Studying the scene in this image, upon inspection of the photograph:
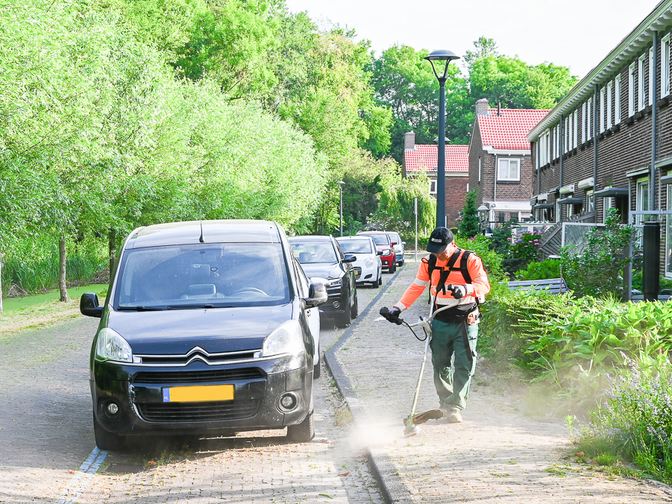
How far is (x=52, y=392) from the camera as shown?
9038 mm

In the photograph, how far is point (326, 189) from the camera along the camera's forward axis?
186ft

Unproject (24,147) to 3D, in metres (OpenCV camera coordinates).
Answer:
(-5.63, -1.90, 15.08)

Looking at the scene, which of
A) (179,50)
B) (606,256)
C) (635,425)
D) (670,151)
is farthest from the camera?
(179,50)

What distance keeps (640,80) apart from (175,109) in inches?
507

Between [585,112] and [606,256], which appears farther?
[585,112]

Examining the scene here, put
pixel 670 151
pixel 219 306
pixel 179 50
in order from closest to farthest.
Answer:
1. pixel 219 306
2. pixel 670 151
3. pixel 179 50

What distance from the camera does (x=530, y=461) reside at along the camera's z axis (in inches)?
213

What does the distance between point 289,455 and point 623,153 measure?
17.5 m

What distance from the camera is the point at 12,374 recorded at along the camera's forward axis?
10319 mm

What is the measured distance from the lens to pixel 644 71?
64.3 ft

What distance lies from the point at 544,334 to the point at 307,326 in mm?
2086

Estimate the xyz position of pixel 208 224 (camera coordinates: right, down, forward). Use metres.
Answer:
(-1.24, -0.27, 8.09)

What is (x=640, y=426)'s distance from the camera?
204 inches

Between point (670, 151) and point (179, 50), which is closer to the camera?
point (670, 151)

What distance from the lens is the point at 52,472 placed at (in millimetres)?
5909

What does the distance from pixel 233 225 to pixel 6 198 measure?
7.89m

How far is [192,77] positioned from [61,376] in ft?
124

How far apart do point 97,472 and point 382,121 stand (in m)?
65.8

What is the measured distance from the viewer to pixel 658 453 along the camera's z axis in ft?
16.6

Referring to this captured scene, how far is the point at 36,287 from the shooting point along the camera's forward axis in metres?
25.4

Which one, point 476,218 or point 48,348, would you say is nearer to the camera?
point 48,348

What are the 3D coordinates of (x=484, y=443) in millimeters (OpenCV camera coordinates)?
(1079, 1390, 6059)
